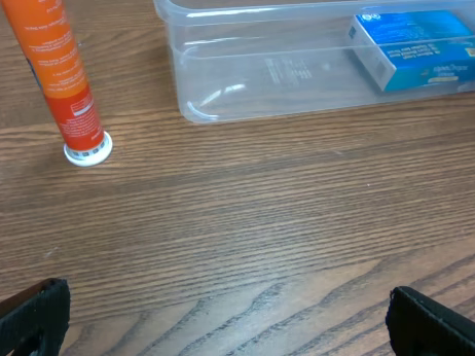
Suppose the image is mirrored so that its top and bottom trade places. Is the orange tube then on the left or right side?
left

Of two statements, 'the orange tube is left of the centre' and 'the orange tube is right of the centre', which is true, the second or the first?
the first

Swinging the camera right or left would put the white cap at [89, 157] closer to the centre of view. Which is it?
left

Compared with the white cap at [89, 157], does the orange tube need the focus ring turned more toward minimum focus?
yes

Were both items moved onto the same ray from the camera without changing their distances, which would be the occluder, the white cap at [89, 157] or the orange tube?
the orange tube

